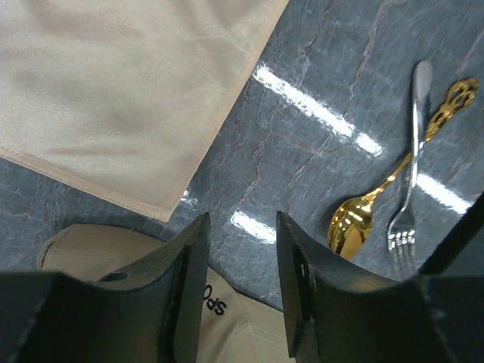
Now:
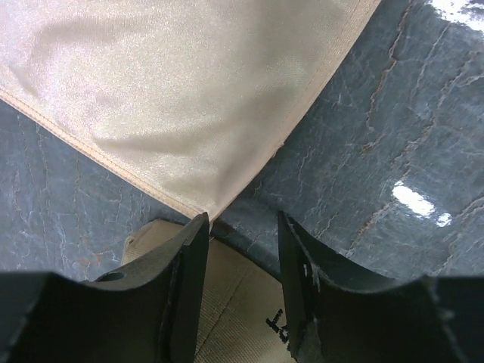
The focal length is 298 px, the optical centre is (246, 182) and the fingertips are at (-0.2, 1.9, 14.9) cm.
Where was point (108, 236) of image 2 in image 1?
[7, 255]
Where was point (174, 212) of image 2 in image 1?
[94, 214]
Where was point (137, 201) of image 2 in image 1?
[51, 210]
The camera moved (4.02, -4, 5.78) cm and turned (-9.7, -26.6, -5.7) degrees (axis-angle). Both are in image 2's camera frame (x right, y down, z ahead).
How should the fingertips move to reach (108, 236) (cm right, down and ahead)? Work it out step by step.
In image 1: (7, 255)
Lens distortion: small
Without the rotation = (7, 255) rotated by (9.7, 26.6, 5.7) degrees = (182, 180)
Shift in x = 182 - 108 = 74 px
Pixels from centre = 182 - 246 = -64 px
Depth = (focal length * move right - pixels from centre * move ahead) / shift = (298 * 4.02 - (-64) * 5.78) / 74 = (1197.96 - (-369.92)) / 74 = 1567.88 / 74 = 21.2 cm
Right of the camera = (x - centre x) * depth / focal length = (108 - 246) * 21.2 / 298 = -9.8 cm
Down from the camera = (y - centre y) * depth / focal length = (236 - 182) * 21.2 / 298 = 3.8 cm
Offset = (right, down, depth) - fingertips = (-9.8, 3.8, 21.2) - (-0.2, 1.9, 14.9) = (-9.6, 1.9, 6.3) cm
If I closed now, would that point be between the fingertips? no
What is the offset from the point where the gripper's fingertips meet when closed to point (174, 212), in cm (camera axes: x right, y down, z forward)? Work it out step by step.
In image 1: (94, 214)
Lens distortion: small
Without the rotation = (94, 214) rotated by (9.7, 26.6, 5.7) degrees = (244, 155)
Shift in x = 244 - 174 = 70 px
Pixels from centre = 244 - 246 = -2 px
Depth = (focal length * move right - pixels from centre * move ahead) / shift = (298 * 4.02 - (-2) * 5.78) / 70 = (1197.96 - (-11.56)) / 70 = 1209.52 / 70 = 17.3 cm
Right of the camera = (x - centre x) * depth / focal length = (174 - 246) * 17.3 / 298 = -4.2 cm
Down from the camera = (y - centre y) * depth / focal length = (212 - 182) * 17.3 / 298 = 1.7 cm
Offset = (right, down, depth) - fingertips = (-4.2, 1.7, 17.3) - (-0.2, 1.9, 14.9) = (-4.0, -0.2, 2.4) cm
If I closed now, would that point be between the fingertips? no
